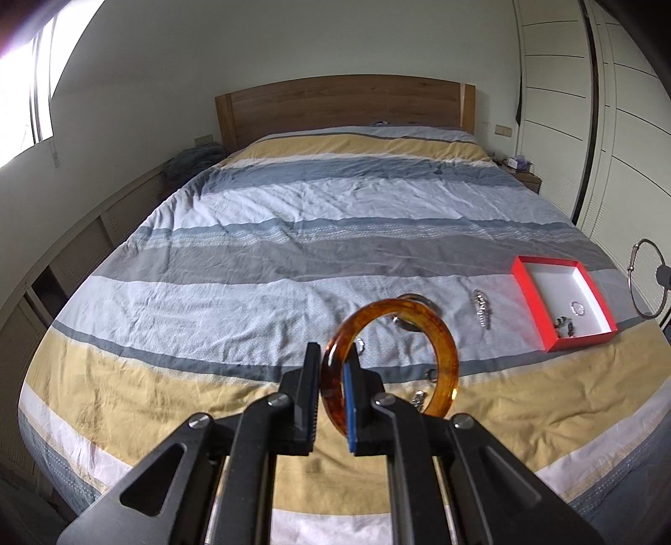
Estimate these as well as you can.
The range from the camera to the spot at pixel (227, 72) is 126.8 cm.
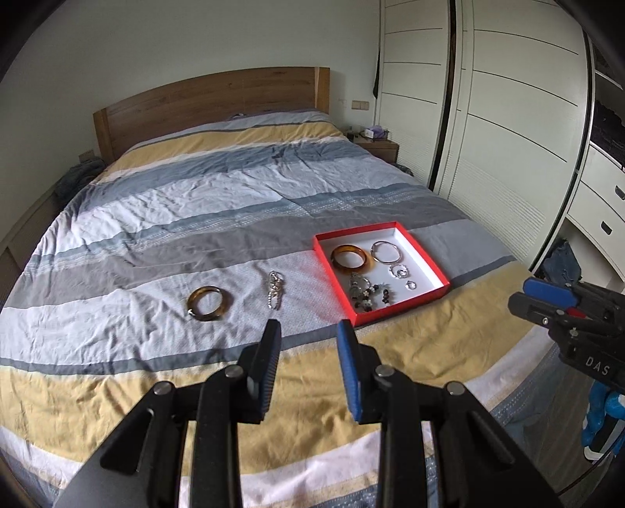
The range from the camera to the spot at pixel (335, 147) is 115.3 cm.
